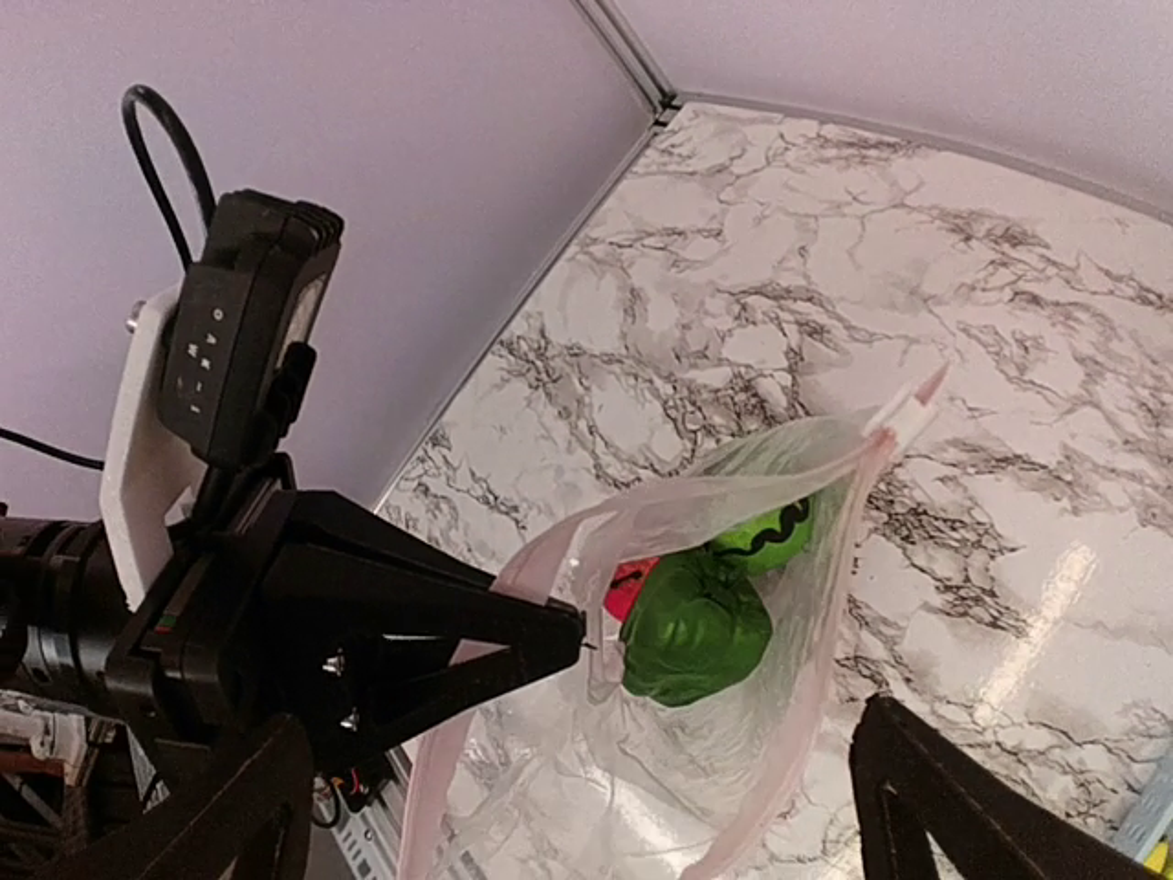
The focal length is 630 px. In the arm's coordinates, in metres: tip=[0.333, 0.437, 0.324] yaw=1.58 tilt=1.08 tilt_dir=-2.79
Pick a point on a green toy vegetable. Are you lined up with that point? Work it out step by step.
Green toy vegetable: pixel (699, 631)
Spot straight below the gripper: (857, 741)
Gap right in the picture: about -0.058 m
Gap up in the picture: about 0.066 m
Picture right, in the arm's axes = (cos(yaw), sin(yaw)) = (cos(1.58), sin(1.58)) = (-0.009, 1.000)
Picture up, in the arm's axes = (-sin(yaw), cos(yaw)) = (-1.000, -0.009)
Move = gap right * picture right + gap up * picture up = -0.058 * (-0.009, 1.000) + 0.066 * (-1.000, -0.009) = (-0.065, -0.059) m
New position = tip + move = (0.333, 0.437) + (-0.065, -0.059) = (0.268, 0.378) m
Length of the move = sqrt((-0.065)^2 + (-0.059)^2) = 0.088 m
Lined up (within 0.02 m)? 0.088 >= 0.02, so no
